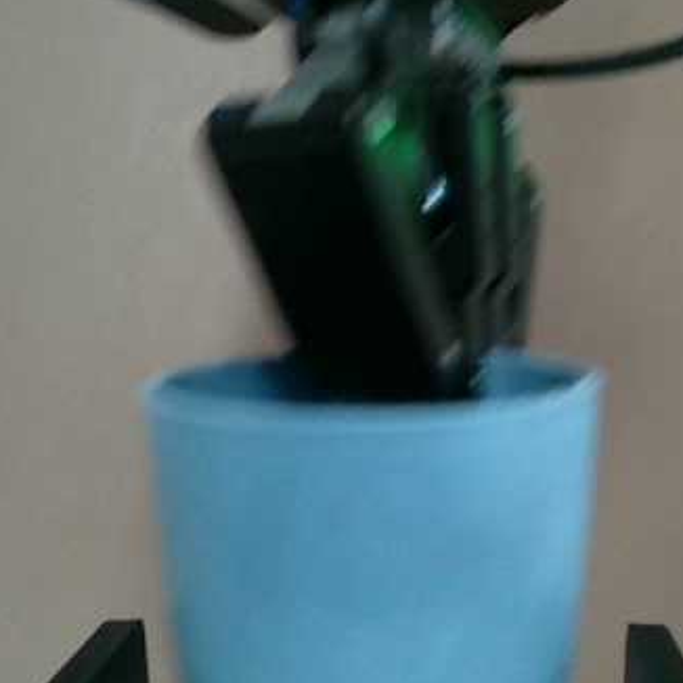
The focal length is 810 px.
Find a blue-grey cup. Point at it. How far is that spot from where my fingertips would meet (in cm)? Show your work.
Where the fingertips would meet: pixel (385, 672), depth: about 16.4 cm
Blue-grey cup: pixel (376, 560), depth: about 13.8 cm
Forward = object depth - fingertip depth = 13.8 - 16.4 = -2.6 cm
Right of the fingertips: about 0.0 cm
Down from the fingertips: about -2.9 cm
Total distance = sqrt(forward^2 + right^2 + down^2) = sqrt((-2.6)^2 + 0.0^2 + (-2.9)^2) = 3.9 cm
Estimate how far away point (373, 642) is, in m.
0.141
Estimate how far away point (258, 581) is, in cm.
14.1
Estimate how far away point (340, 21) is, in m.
0.158
